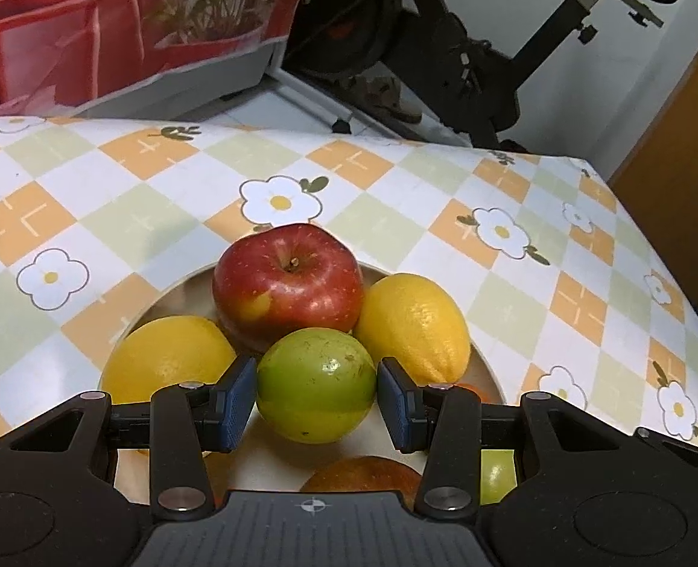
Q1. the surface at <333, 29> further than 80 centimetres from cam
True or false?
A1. true

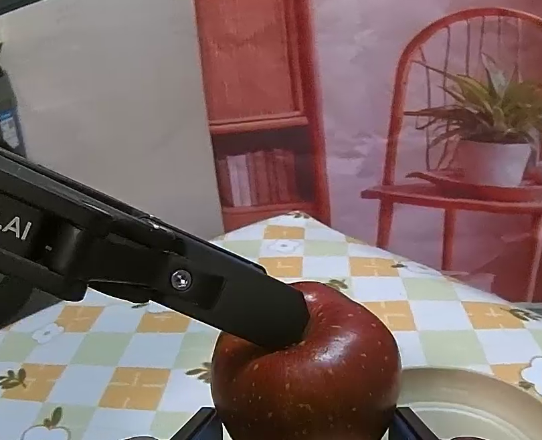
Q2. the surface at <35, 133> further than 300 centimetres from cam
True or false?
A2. false

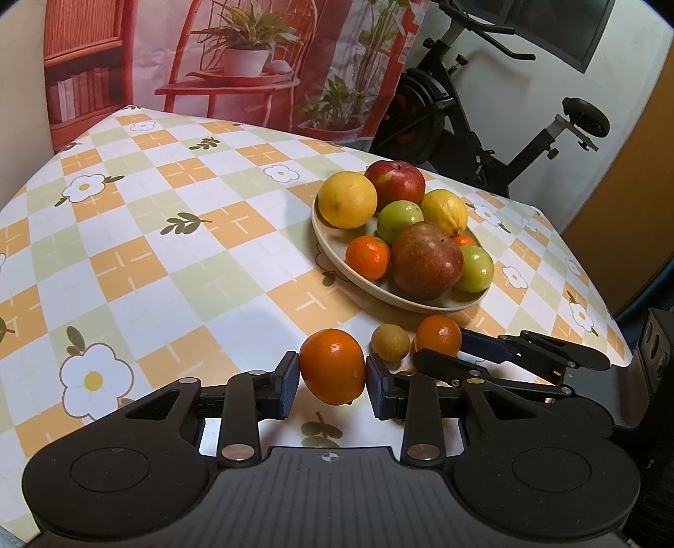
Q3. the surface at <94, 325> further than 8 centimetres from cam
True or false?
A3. true

